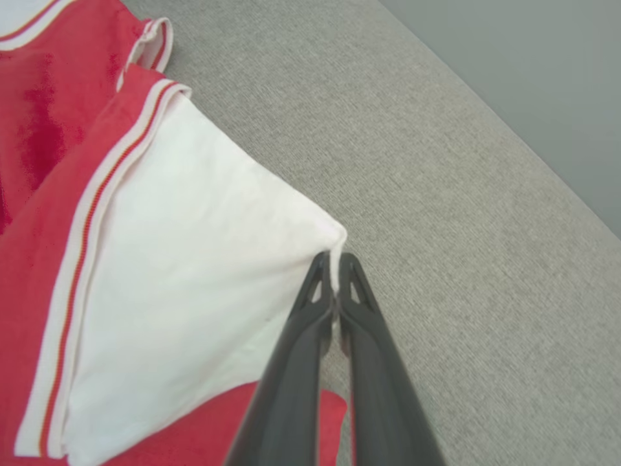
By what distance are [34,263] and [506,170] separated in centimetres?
28.2

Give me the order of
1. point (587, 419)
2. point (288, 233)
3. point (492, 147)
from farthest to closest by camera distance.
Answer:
point (492, 147)
point (587, 419)
point (288, 233)

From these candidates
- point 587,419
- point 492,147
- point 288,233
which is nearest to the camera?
point 288,233

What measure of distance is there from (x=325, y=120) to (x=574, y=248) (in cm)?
19.6

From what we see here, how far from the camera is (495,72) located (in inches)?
15.72

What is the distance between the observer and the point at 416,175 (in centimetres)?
20.8

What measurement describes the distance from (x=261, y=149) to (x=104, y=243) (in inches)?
3.96

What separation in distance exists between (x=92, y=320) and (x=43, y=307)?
0.071ft

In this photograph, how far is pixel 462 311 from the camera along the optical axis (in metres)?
0.186

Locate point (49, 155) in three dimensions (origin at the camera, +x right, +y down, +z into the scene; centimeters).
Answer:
(-14.0, -4.2, 17.1)

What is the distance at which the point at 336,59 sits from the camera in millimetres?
226

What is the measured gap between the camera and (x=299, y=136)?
0.204 meters

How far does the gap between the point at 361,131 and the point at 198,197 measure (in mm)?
122

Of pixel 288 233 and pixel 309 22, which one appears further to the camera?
pixel 309 22

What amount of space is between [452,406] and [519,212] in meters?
0.134

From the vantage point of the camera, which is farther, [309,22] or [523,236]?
[309,22]

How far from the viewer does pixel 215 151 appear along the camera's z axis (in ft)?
0.473

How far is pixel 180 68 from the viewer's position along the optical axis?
0.209m

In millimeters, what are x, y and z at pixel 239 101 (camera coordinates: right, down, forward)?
(-46, -85, 206)

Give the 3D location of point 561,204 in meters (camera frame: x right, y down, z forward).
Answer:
(0.186, -0.021, 0.224)

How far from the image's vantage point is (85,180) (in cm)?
14.6

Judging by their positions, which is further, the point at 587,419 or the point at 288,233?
the point at 587,419

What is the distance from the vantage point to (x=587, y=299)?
20.2 cm
